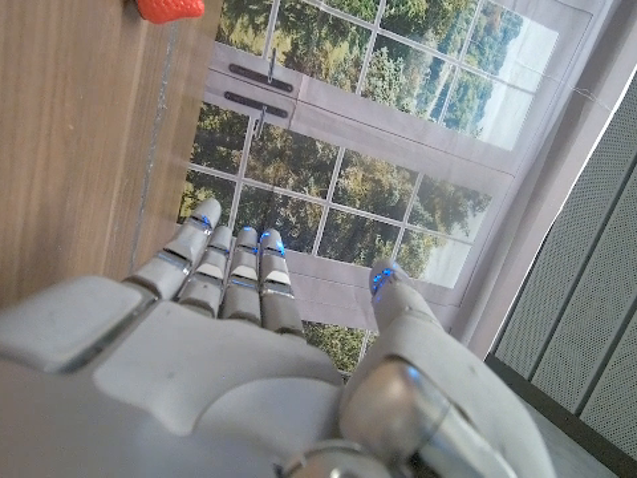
Q: Pixel (130, 100) or pixel (542, 61), which one's closer?
A: Pixel (130, 100).
Q: Compute the depth of pixel (534, 275) in camera coordinates. A rough figure will do.
A: About 145 cm.
Q: What is the depth value of pixel (357, 104)? A rough figure will do.
A: About 63 cm.
Q: How much further from the camera does pixel (431, 300) appear to be than pixel (9, 217)? A rough figure will do.
A: About 66 cm.
Q: Tell me the distance from the camera to pixel (633, 352). A rough figure will do.
A: About 110 cm.
